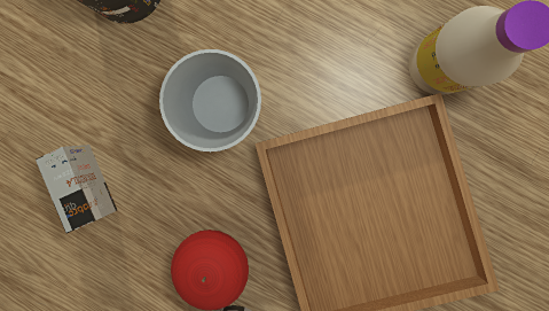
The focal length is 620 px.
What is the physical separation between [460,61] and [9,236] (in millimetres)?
473

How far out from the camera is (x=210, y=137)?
0.59m

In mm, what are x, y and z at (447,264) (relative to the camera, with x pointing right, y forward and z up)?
(164, 626, -103)

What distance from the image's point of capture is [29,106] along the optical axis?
633 millimetres

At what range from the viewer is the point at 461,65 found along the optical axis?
1.547ft

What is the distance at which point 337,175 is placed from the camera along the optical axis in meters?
0.62

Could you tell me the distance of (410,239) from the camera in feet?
2.05

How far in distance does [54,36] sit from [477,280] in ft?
1.58

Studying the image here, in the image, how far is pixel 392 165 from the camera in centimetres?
62.3

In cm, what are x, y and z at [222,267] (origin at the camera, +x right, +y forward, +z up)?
(-4.7, 56.9, -10.1)

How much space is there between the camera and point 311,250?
62.8 cm

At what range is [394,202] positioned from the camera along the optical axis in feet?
2.05

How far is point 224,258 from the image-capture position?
57.1cm

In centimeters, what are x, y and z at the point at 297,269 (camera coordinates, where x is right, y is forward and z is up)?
(2.0, 59.7, -10.6)
